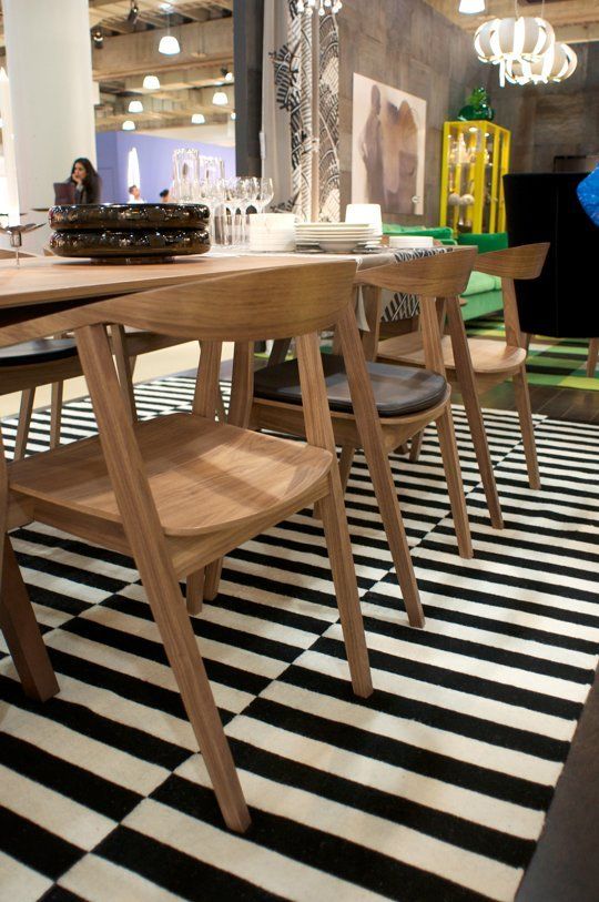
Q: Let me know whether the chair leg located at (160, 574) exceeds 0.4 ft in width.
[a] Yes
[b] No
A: [b]
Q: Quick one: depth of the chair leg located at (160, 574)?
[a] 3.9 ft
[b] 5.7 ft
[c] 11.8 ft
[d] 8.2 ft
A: [b]
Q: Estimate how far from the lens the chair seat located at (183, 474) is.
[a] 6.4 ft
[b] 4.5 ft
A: [a]
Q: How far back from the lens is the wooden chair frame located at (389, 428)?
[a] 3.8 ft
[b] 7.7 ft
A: [b]
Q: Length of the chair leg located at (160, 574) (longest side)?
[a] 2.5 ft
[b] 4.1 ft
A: [a]
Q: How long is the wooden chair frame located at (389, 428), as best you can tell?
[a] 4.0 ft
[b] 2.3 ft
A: [b]
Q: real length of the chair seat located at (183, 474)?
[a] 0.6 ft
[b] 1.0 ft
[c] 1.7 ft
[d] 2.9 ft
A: [c]
